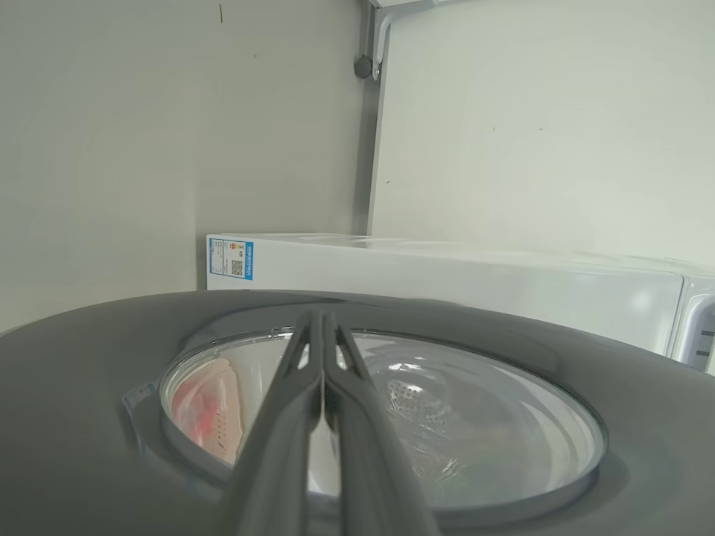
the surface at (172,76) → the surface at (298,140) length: 367 millimetres
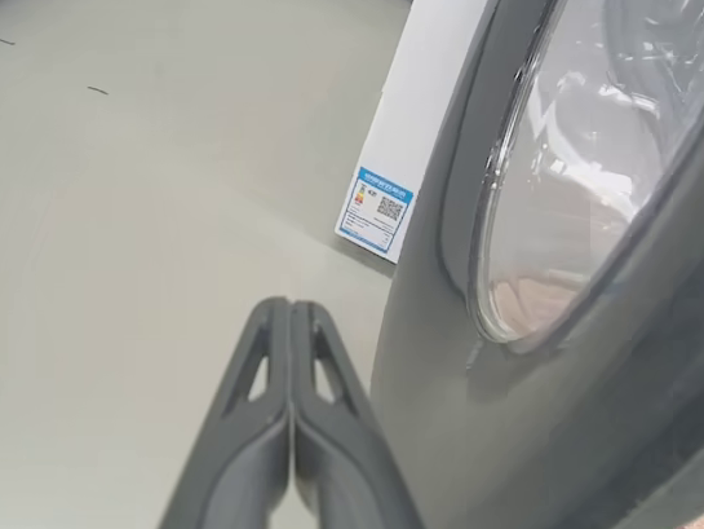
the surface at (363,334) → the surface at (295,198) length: 226 millimetres
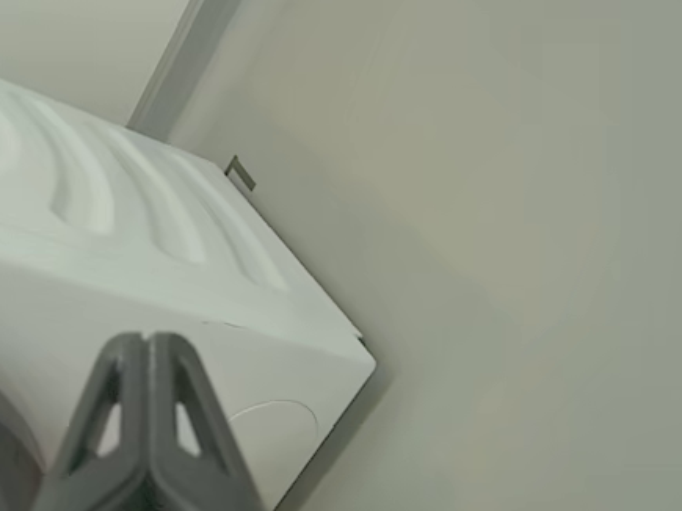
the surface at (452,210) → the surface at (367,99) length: 214 millimetres
